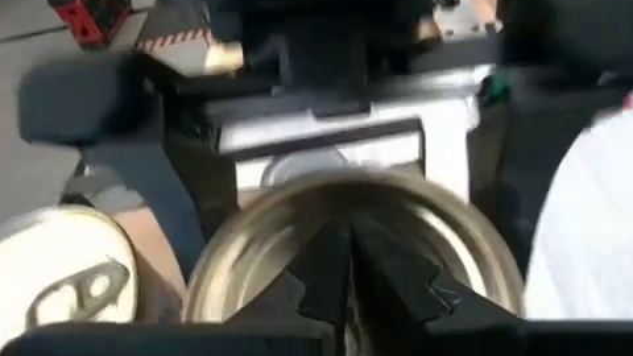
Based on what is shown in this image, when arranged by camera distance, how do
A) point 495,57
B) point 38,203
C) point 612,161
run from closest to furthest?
point 495,57 → point 612,161 → point 38,203

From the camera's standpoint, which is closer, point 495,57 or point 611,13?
point 611,13

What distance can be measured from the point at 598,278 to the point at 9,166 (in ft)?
7.604

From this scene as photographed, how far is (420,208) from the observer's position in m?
0.122

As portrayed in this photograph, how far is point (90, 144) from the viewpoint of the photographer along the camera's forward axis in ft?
0.409

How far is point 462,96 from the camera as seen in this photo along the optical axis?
0.438ft

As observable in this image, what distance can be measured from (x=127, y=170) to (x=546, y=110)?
4.61 inches

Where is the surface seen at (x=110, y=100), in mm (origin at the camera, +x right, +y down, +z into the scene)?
(-57, -21, 116)

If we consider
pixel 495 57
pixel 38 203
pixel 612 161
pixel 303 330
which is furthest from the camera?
pixel 38 203

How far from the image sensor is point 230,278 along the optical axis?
123 mm

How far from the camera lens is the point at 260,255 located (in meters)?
0.126

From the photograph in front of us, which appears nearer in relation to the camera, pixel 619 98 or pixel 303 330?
pixel 303 330

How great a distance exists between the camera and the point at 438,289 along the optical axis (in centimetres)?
6.8

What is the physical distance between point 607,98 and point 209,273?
4.48 inches

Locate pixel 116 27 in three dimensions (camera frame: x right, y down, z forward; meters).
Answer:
(-1.248, -0.942, 2.591)

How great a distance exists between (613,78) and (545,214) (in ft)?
0.953

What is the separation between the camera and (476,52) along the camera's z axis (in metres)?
0.125

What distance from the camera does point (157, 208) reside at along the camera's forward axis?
0.132 m

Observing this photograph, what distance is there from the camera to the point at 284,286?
0.226ft

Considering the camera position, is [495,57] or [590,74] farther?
[495,57]

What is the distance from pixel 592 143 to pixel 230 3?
0.418 m

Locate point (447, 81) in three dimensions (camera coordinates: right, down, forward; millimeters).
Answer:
(39, -29, 127)

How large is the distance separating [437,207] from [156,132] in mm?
84
